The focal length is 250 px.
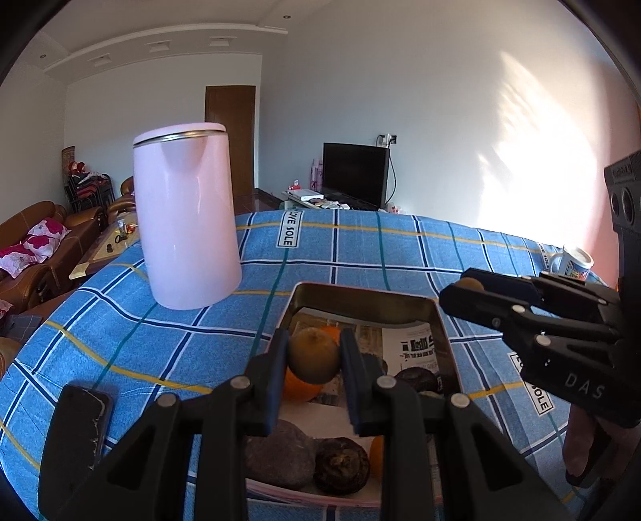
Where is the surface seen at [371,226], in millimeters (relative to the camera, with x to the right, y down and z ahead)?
(103, -84, 419)

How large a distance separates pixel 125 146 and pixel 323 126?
9.967ft

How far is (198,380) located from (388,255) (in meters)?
0.330

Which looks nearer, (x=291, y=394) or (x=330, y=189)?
(x=291, y=394)

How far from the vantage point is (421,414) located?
0.194 ft

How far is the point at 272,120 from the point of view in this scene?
3158mm

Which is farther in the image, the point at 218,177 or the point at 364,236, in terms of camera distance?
the point at 364,236

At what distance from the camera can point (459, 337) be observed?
246 millimetres

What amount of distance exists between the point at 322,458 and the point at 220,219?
26.0 centimetres

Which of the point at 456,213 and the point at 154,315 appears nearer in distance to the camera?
the point at 154,315

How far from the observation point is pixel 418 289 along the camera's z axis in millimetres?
334

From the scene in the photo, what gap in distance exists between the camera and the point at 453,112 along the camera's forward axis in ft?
3.388

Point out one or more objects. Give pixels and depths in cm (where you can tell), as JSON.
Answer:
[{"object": "round brown-green fruit", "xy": [313, 360], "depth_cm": 10.1}, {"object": "printed mug", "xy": [573, 263]}, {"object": "tall pink kettle", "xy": [186, 217], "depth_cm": 23.3}, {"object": "pink-sided rectangular metal tin", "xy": [367, 295], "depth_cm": 25.0}, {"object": "worktop", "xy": [361, 249], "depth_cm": 39.5}, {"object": "dark phone", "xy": [78, 433]}]

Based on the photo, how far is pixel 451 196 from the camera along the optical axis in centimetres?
125.9

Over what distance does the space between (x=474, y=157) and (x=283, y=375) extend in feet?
4.892

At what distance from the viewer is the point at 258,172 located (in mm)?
4093

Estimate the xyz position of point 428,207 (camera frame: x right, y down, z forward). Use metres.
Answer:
(0.751, -0.433, 1.428)

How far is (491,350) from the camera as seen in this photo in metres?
0.222
